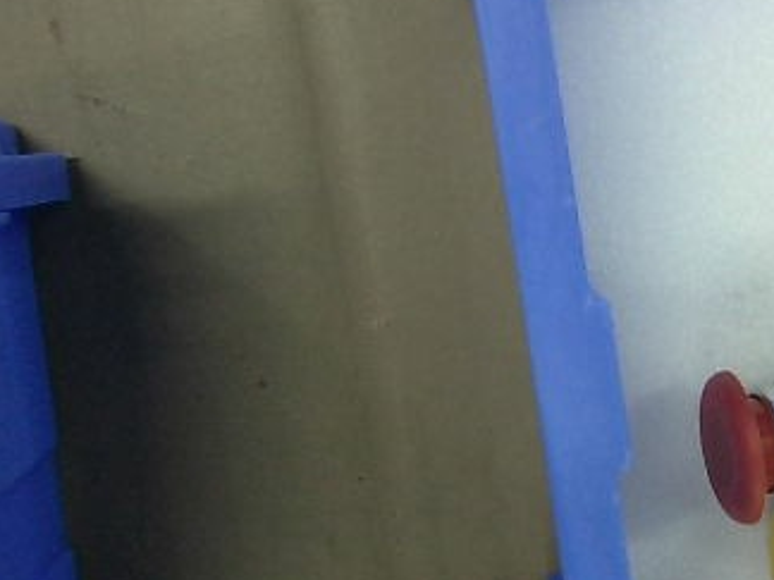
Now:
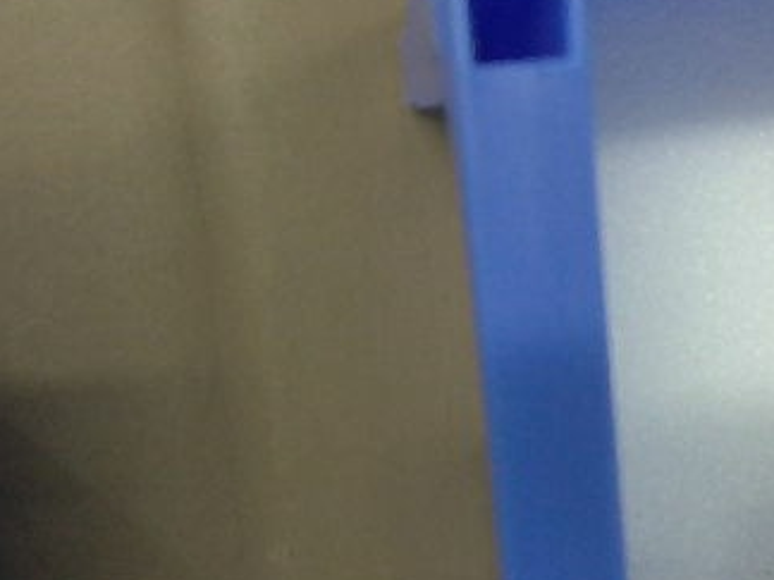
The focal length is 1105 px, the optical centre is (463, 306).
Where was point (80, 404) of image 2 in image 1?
[226, 216]
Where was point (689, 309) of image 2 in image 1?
[664, 107]
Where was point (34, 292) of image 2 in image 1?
[190, 134]
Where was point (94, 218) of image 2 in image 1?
[229, 77]
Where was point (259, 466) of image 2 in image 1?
[357, 257]
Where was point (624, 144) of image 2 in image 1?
out of view
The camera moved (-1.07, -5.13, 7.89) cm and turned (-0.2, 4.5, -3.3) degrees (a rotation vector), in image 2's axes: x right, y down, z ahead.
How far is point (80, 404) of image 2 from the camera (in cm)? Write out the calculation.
Same point in image 1: (226, 216)
Lens distortion: small
Corrected for the turn = (226, 216) rotated by (0.2, -4.5, 3.3) degrees = (139, 194)
Disparity in y = 194 − 404 = -210 px
Pixels from centre = 194 − 306 = -112 px
Depth = (focal length × move down − pixels from centre × move ahead) ÷ disparity = (1105 × (-5.13) − (-112) × 7.89) ÷ (-210) = (-5668.65 − (-883.68)) ÷ (-210) = -4784.97 ÷ (-210) = 22.8 cm
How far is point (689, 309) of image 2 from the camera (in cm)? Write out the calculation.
Same point in image 1: (664, 107)
Lens distortion: small
Corrected for the turn = (664, 107) rotated by (0.2, -4.5, 3.3) degrees = (587, 115)
Disparity in y = 115 − 309 = -194 px
Pixels from centre = 115 − 306 = -191 px
Depth = (focal length × move down − pixels from centre × move ahead) ÷ disparity = (1105 × (-5.13) − (-191) × 7.89) ÷ (-194) = (-5668.65 − (-1506.99)) ÷ (-194) = -4161.66 ÷ (-194) = 21.5 cm
